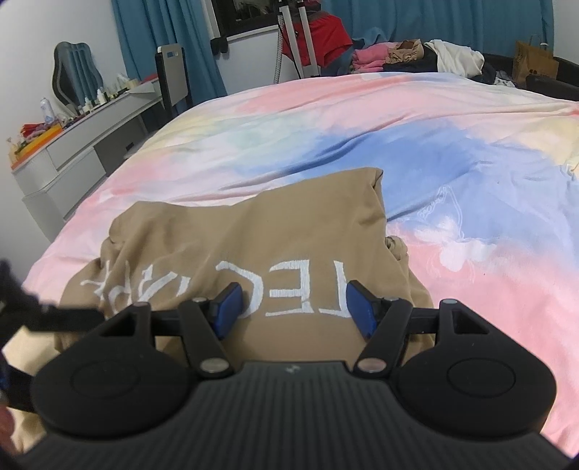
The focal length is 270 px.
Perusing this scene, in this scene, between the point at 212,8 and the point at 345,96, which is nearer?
the point at 345,96

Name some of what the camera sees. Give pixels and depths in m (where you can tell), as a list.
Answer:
- grey dresser [72,155]: 0.921 m
- tripod [292,37]: 1.009 m
- paper bag [535,61]
- tan shirt [253,246]
- pastel bedcover [434,152]: 0.314 m
- chair [173,72]: 1.248 m

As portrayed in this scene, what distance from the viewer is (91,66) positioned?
3.922 ft

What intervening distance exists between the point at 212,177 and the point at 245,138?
11.6 centimetres

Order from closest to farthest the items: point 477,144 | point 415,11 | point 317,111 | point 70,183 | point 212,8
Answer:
point 477,144
point 317,111
point 70,183
point 415,11
point 212,8

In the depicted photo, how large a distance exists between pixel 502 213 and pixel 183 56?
1.803 metres

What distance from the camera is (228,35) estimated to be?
5.038ft

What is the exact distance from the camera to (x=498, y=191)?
24.0 cm

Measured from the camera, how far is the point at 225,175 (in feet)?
1.183

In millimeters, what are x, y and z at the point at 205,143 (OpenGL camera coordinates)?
(-168, 157, -467)

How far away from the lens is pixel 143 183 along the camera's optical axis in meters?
0.412

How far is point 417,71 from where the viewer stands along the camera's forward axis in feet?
3.463

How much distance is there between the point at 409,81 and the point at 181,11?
174.3 cm

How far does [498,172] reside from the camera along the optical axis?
0.862 feet

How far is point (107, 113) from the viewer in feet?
3.651

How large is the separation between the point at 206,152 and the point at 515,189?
0.466 m

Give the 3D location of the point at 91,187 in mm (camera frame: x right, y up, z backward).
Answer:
(-1012, 202, -1046)

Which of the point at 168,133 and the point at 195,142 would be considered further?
the point at 168,133
